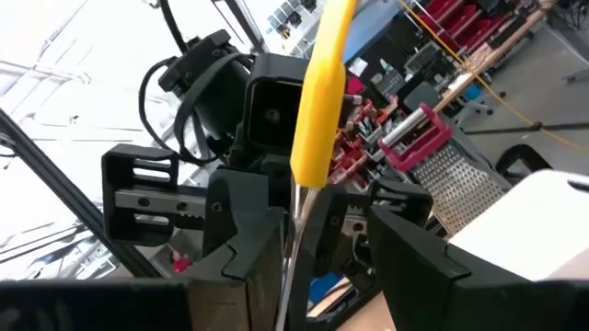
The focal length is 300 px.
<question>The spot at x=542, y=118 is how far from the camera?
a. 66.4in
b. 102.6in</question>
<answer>b.</answer>
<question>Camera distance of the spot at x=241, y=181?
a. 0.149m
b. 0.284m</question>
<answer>a.</answer>
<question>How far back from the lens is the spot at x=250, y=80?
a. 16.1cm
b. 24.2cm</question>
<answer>a.</answer>
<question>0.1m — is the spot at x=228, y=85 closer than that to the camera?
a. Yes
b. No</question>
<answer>b.</answer>
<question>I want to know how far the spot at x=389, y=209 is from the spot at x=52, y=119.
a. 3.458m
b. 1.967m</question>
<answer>a.</answer>
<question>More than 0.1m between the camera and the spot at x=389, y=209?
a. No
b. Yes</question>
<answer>b.</answer>
